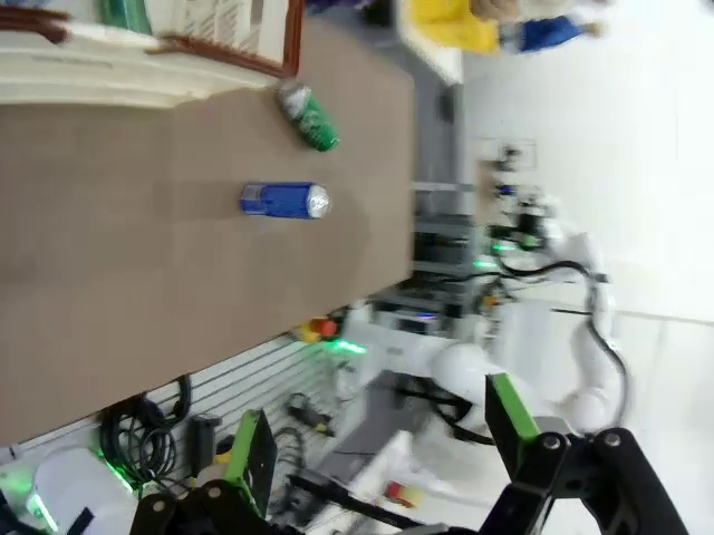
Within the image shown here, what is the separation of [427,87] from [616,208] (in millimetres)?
2199

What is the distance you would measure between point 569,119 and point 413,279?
2.43 meters

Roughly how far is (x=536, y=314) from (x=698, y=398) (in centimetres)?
275.3

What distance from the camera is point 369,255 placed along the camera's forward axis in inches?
37.65

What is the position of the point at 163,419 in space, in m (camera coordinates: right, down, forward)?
(-0.329, 0.247, 0.601)

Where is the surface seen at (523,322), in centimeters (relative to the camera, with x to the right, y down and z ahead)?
(106.4, 31.2, 244.1)

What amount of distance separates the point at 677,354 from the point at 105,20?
4688 millimetres

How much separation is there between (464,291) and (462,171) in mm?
2054

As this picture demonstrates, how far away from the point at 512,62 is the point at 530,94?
407mm

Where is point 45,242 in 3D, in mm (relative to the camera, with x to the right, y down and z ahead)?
(-324, -33, 330)

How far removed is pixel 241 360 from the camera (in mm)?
791

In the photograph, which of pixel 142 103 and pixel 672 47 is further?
pixel 672 47

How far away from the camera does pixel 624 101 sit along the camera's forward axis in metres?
3.15

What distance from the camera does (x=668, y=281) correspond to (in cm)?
318.1

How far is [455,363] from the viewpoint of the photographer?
35.63 inches

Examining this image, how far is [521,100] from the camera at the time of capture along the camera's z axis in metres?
3.75

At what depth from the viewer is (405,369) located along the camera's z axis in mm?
1005

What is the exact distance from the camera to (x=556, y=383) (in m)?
3.52

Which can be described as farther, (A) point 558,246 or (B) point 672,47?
(B) point 672,47

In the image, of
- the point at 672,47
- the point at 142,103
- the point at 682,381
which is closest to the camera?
the point at 142,103

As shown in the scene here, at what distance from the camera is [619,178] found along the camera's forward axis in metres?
3.34

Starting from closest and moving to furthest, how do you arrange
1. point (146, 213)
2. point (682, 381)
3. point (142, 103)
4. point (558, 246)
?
point (142, 103) < point (146, 213) < point (558, 246) < point (682, 381)

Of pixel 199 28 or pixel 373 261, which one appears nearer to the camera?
pixel 199 28
